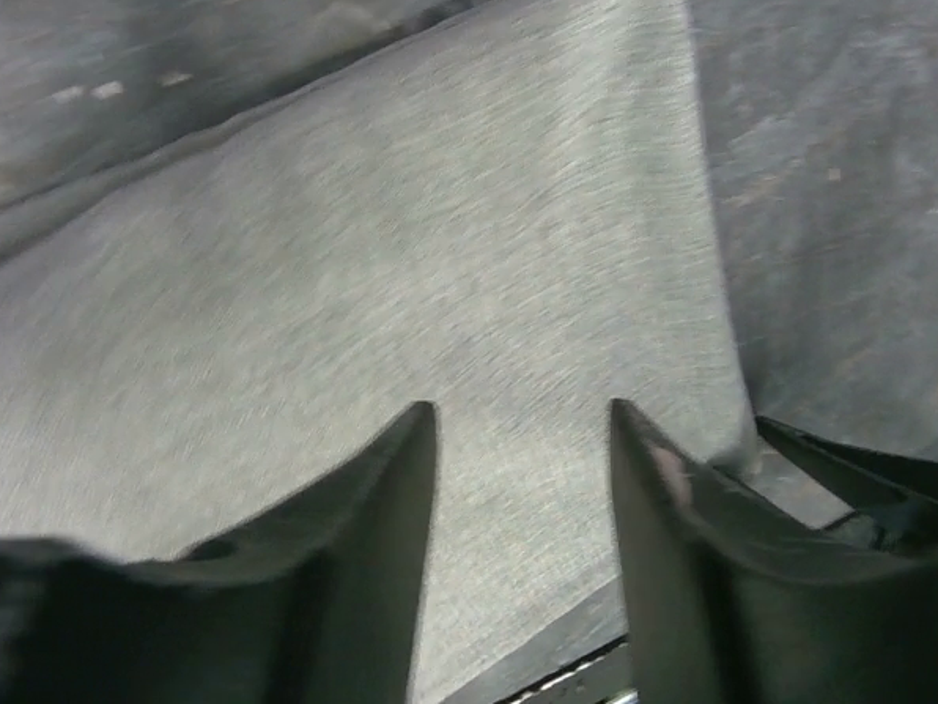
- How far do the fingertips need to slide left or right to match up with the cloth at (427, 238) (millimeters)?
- About 27mm to the left, I think.
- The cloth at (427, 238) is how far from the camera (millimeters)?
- The cloth at (427, 238) sits about 197mm away.
